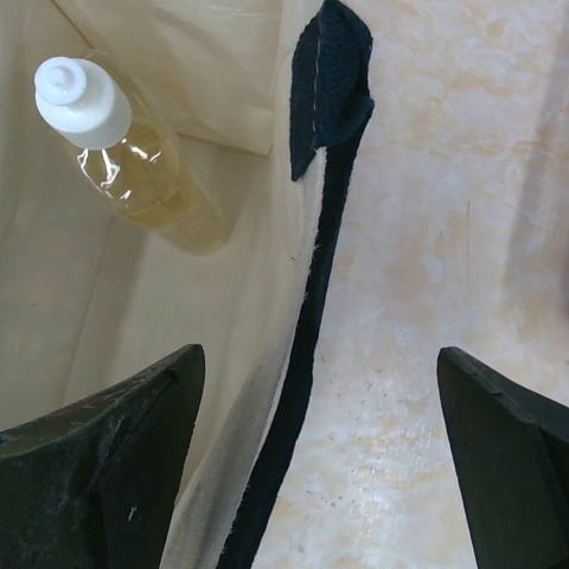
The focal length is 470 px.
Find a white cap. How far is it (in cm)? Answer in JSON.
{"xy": [81, 101], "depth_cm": 17.1}
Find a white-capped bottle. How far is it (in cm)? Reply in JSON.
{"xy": [123, 145], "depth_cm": 19.9}
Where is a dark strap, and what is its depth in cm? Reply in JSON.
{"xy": [331, 103], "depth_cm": 11.3}
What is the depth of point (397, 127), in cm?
37.6
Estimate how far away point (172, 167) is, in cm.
21.9
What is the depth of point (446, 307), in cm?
37.0
